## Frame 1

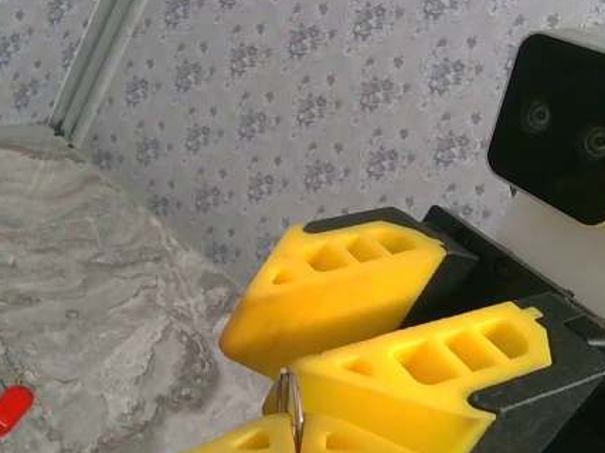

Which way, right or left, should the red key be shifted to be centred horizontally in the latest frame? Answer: right
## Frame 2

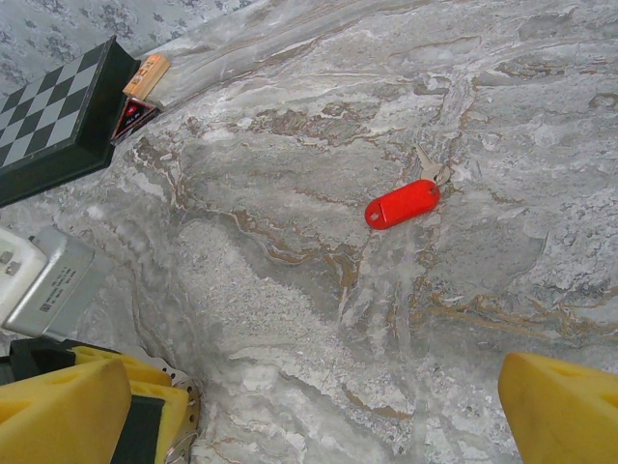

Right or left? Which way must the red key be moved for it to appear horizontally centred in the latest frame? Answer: left
